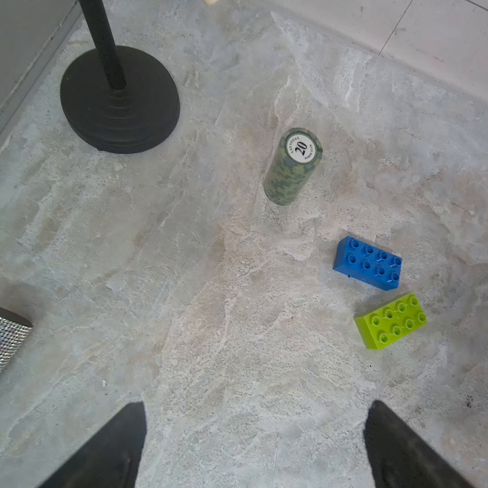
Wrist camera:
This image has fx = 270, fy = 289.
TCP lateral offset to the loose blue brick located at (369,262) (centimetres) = right: 11.1
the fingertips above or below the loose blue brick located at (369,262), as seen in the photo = below
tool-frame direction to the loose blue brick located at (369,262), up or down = down
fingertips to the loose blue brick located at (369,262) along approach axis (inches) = 6.8
